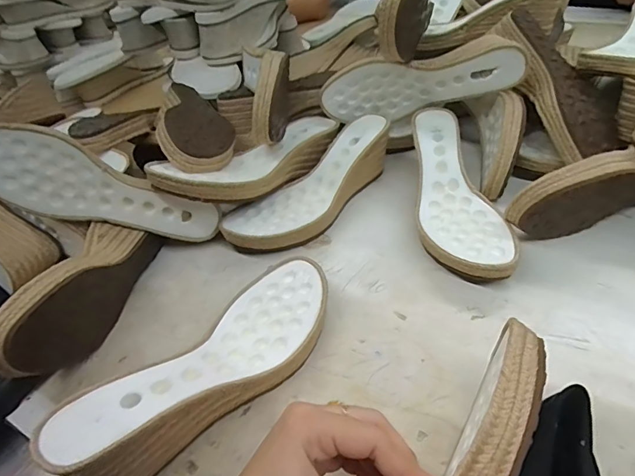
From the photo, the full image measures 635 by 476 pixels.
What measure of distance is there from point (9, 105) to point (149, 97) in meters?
0.39

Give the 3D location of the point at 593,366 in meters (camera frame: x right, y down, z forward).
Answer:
(0.214, 0.099, 0.332)

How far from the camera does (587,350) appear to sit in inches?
13.48

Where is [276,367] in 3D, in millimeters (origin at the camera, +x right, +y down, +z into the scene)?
(-31, 98, 334)

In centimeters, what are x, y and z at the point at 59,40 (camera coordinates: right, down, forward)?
(-59.6, -45.8, 101.5)

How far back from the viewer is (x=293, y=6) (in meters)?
1.04

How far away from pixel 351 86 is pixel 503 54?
0.18 m

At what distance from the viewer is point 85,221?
471mm

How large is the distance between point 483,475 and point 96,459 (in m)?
0.21

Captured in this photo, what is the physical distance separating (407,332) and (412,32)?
326 mm

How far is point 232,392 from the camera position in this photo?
0.32m

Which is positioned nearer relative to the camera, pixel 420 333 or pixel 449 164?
pixel 420 333

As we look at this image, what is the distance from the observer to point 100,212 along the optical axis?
0.47 metres

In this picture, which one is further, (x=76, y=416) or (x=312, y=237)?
(x=312, y=237)

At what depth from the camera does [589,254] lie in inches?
16.33

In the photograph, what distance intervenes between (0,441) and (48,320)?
0.373 ft

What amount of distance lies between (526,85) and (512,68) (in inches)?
1.46

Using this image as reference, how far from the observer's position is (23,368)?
0.34 metres

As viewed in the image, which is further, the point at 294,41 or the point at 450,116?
the point at 294,41

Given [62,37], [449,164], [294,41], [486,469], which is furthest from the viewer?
[62,37]

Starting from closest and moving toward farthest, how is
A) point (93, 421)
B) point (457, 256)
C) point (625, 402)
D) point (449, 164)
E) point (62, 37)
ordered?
1. point (93, 421)
2. point (625, 402)
3. point (457, 256)
4. point (449, 164)
5. point (62, 37)

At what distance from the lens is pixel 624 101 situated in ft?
1.52

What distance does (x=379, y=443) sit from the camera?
22.5cm
